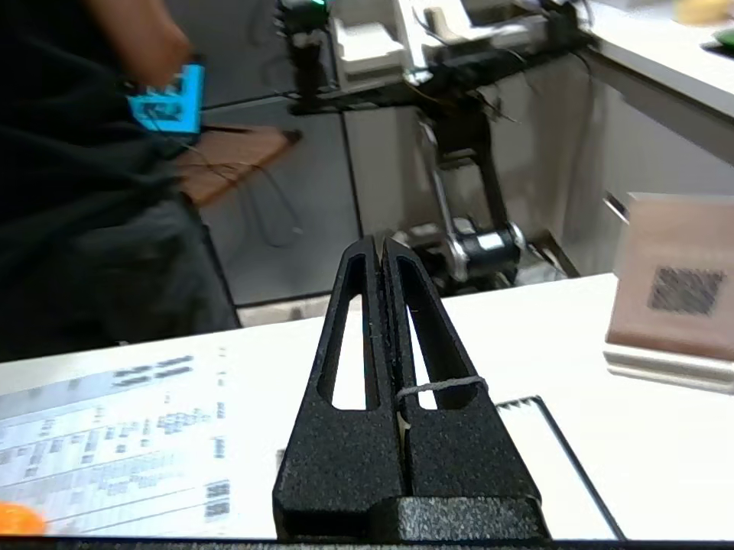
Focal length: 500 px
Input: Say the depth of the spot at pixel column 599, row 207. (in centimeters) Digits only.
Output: 145.0
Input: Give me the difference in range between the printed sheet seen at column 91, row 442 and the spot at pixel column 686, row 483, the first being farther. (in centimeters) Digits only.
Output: 8.4
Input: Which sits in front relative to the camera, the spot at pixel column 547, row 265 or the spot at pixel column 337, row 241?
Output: spot at pixel column 547, row 265
